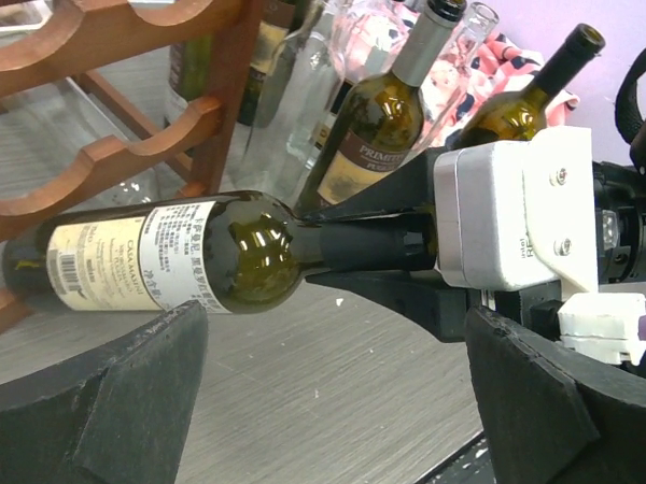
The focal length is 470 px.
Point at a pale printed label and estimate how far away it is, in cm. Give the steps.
Pixel: (124, 262)
Edge pixels: (129, 219), (139, 310)
Size in pixels = sqrt((139 - 129)^2 + (310 - 219)^2) = 92 px
Real size ≈ 5.5 cm
Distance = focal length * real size / size in pixels = 470 * 5.5 / 92 = 28.1 cm
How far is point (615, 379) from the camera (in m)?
0.086
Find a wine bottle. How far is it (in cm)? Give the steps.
Pixel: (222, 251)
Edge pixels: (219, 195), (219, 312)
Size in pixels = 312 - 195 = 117 px
Real size ≈ 6.6 cm
Distance = focal length * real size / size in pixels = 470 * 6.6 / 117 = 26.5 cm
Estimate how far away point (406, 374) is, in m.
0.491
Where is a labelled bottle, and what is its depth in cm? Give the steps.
Pixel: (377, 127)
Edge pixels: (350, 91), (423, 125)
Size in pixels = sqrt((423 - 350)^2 + (125 - 91)^2) = 81 px
Real size ≈ 6.9 cm
Distance = focal length * real size / size in pixels = 470 * 6.9 / 81 = 40.0 cm
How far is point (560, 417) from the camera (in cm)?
8.6
